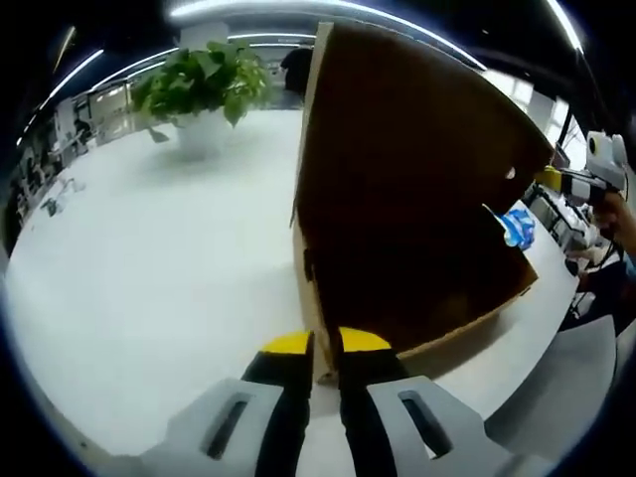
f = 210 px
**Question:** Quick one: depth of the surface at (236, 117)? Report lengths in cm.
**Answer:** 33.9 cm

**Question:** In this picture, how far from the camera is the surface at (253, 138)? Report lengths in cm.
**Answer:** 55.4 cm

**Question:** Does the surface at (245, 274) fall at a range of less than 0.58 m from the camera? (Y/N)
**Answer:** Y

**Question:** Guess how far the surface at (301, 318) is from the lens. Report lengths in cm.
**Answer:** 20.5 cm

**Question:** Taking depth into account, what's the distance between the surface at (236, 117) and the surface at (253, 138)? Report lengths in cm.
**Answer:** 22.5 cm

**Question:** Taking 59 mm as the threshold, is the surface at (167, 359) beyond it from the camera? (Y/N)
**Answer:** Y

